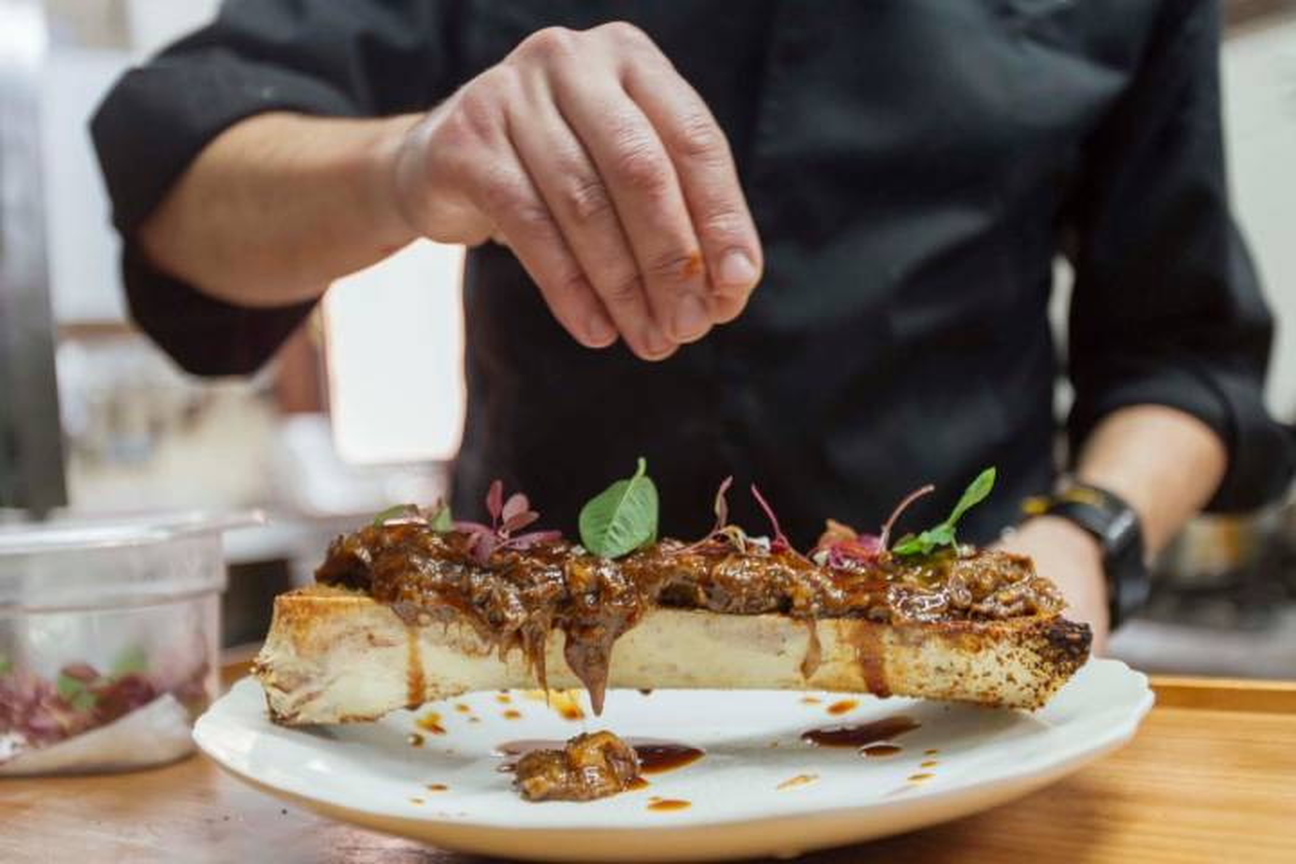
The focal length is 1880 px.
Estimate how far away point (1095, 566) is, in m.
0.834
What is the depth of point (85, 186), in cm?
113.9
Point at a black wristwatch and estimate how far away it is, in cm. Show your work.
Location: (1111, 540)
Edges: (1070, 486), (1145, 603)
Apparent size = sqrt((1145 - 1070)^2 + (603 - 486)^2) = 139 px
Real size ≈ 6.3 cm
Distance from the camera = focal length * real size / apparent size = 1880 * 6.3 / 139 = 85.2 cm
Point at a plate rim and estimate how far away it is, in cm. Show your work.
Location: (719, 823)
Edges: (229, 773), (1136, 729)
Apparent size = sqrt((1136 - 229)^2 + (773 - 729)^2) = 908 px
Real size ≈ 24.8 cm
Distance from the camera = focal length * real size / apparent size = 1880 * 24.8 / 908 = 51.3 cm
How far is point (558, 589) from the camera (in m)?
0.584
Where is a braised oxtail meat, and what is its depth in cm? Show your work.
Location: (663, 582)
Edges: (317, 576), (1057, 598)
Apparent size = sqrt((1057 - 317)^2 + (598 - 576)^2) = 740 px
Real size ≈ 23.2 cm
Distance from the camera = focal length * real size / apparent size = 1880 * 23.2 / 740 = 58.9 cm
